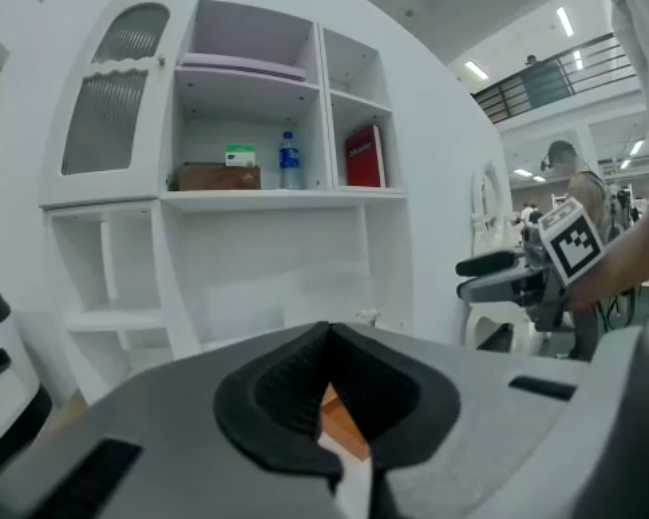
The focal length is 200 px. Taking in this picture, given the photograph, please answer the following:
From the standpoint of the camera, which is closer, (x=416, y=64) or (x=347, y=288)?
(x=347, y=288)

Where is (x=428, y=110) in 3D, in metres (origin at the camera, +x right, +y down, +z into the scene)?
(0.649, -0.901, 0.945)

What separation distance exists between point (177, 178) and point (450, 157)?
1.42 m

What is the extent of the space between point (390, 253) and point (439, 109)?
44.22 inches

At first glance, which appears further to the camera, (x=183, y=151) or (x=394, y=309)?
(x=394, y=309)

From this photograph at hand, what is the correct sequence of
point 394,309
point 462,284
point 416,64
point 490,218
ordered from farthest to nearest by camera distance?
point 490,218
point 416,64
point 394,309
point 462,284

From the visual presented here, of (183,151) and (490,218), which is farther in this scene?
(490,218)

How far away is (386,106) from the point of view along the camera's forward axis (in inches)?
23.38

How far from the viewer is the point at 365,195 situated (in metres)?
0.56

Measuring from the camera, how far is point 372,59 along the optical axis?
57.6 cm

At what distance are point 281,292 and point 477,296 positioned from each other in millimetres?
652

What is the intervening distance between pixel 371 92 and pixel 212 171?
0.69m

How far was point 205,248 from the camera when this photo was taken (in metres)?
0.63

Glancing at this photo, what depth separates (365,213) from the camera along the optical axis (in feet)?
2.75

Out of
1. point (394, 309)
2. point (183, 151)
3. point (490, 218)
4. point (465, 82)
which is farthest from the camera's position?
point (465, 82)

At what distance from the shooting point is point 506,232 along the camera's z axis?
137.8 cm

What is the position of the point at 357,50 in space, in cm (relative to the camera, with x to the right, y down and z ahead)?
(13.0, -81.4, 53.2)

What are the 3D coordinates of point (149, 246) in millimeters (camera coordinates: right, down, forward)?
(-583, -23, 554)

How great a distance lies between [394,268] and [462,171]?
999 mm

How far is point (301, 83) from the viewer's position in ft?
1.39

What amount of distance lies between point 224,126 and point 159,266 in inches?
20.40

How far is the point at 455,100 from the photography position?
111.1cm

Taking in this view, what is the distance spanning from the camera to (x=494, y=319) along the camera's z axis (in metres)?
1.04
